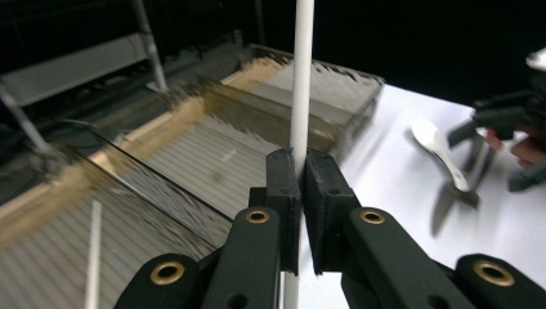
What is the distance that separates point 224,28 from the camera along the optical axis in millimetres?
2615

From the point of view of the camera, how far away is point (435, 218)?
330mm

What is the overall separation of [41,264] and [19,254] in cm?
3.2

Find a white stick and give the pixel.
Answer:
(303, 77)

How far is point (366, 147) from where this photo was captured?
42.5cm

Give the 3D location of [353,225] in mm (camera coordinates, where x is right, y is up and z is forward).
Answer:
(19, -17, 67)

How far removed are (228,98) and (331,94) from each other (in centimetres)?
19.7

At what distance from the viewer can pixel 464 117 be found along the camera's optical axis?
0.481 meters

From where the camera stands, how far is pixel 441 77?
740mm

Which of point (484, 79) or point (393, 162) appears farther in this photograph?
point (484, 79)

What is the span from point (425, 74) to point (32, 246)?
879mm

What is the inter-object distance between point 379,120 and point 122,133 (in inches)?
15.64

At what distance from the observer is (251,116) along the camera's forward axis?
0.388 m

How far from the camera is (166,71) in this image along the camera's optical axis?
212.2 centimetres

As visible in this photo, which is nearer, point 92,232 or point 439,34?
point 92,232

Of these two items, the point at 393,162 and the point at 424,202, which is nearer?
the point at 424,202

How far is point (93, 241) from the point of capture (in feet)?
1.002

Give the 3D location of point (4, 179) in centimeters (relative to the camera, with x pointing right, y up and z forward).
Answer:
(-27.6, -2.6, 28.6)
